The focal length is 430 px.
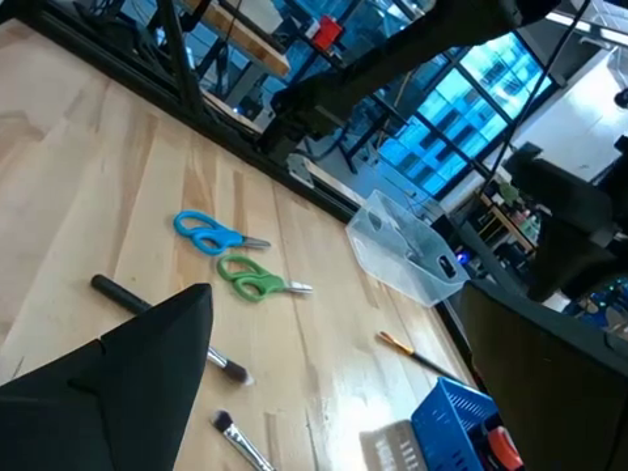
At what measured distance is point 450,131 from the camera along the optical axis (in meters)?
4.666

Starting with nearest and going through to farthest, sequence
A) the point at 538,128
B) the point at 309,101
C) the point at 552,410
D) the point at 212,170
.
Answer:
the point at 552,410 → the point at 212,170 → the point at 309,101 → the point at 538,128

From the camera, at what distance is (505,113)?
15.002 feet

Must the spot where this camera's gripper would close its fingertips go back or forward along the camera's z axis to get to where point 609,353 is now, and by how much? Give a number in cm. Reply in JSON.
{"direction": "back", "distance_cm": 4.1}

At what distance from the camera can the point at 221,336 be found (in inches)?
13.63

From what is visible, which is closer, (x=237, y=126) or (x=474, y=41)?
(x=474, y=41)

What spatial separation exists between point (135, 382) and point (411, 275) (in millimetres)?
628

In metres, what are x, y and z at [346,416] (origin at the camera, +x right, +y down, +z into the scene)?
(0.028, 0.162, 0.383)

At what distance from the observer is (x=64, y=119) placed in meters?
0.409

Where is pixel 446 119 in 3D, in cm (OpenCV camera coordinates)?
(143.7, -125.5, 463.1)

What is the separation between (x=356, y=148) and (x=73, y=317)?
4.617 metres

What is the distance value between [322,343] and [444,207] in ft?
15.242

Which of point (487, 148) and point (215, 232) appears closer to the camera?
point (215, 232)

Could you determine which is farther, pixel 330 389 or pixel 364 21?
pixel 364 21

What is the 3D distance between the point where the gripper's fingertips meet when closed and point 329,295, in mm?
416

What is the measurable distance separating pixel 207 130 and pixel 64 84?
191mm

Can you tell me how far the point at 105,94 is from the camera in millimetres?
496

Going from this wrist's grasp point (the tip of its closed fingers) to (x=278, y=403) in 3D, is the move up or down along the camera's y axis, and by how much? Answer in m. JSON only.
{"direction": "down", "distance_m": 0.115}

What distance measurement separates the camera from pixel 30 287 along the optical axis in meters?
0.262

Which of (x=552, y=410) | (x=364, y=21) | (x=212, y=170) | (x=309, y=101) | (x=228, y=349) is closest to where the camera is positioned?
(x=552, y=410)

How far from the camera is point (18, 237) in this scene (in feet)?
0.926

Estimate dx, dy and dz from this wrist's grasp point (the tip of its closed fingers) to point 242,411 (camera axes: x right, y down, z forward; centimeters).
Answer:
(-6.1, 10.9, 19.9)

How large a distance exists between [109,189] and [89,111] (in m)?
0.125

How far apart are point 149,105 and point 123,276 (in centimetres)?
31.9

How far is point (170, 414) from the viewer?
80 mm

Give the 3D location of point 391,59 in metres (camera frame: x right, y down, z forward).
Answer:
(0.097, -0.219, 0.529)

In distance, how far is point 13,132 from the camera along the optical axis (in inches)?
13.68
